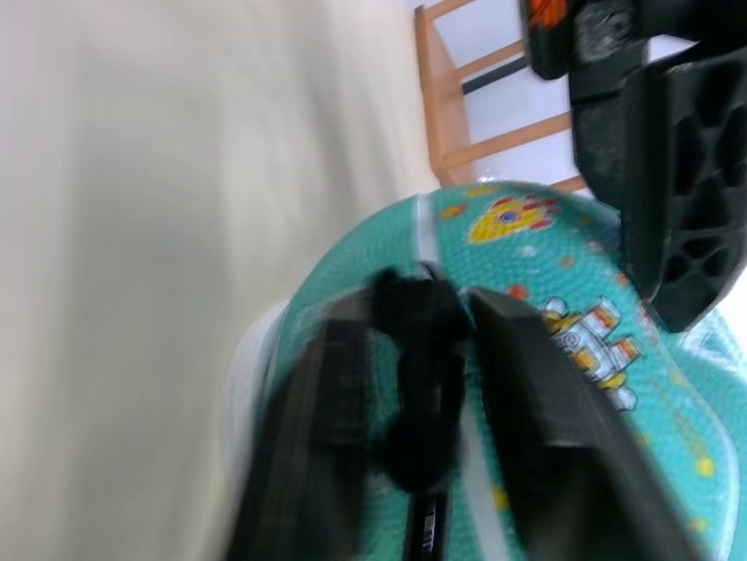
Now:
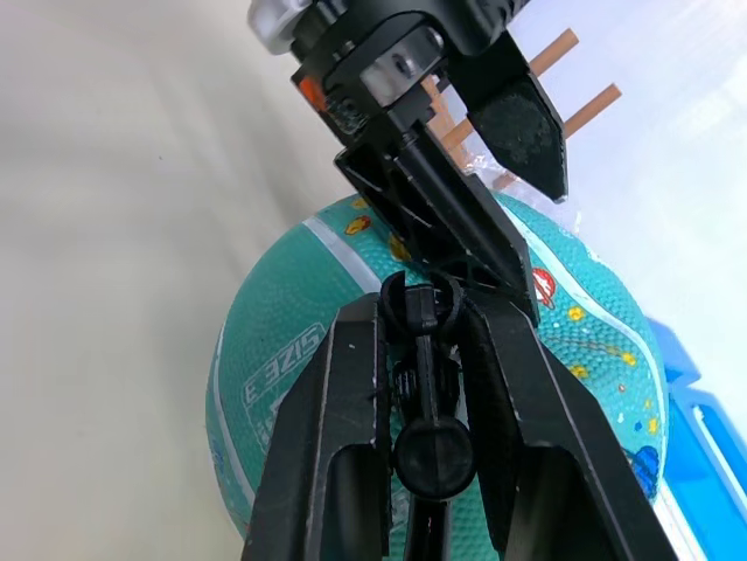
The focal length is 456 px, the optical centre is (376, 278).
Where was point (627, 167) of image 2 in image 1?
hidden
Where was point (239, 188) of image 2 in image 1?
[293, 107]
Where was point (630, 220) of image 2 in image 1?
hidden
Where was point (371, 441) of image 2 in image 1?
on the gripper
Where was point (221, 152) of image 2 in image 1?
[283, 59]
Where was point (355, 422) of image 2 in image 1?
on the gripper
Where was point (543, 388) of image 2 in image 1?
on the gripper
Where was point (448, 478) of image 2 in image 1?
on the gripper
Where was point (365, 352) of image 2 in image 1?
on the gripper
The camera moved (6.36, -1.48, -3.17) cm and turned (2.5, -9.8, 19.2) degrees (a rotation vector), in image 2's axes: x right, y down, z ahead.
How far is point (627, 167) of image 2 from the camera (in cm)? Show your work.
Same point in image 1: hidden, so can't triangulate
Depth by eye: about 65.7 cm
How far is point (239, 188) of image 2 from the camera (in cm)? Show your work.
Same point in image 1: (293, 107)
Lens distortion: small
Corrected for the turn = (293, 107) rotated by (-2.5, 9.8, -19.2) degrees = (325, 156)
Disparity in x = 325 - 239 = 86 px
Pixels from centre = 325 - 376 = -51 px
Depth = (focal length * move right - pixels from centre * move ahead) / disparity = (456 * 6.36 - (-51) * (-3.17)) / 86 = (2900.16 - 161.67) / 86 = 2738.49 / 86 = 31.8 cm
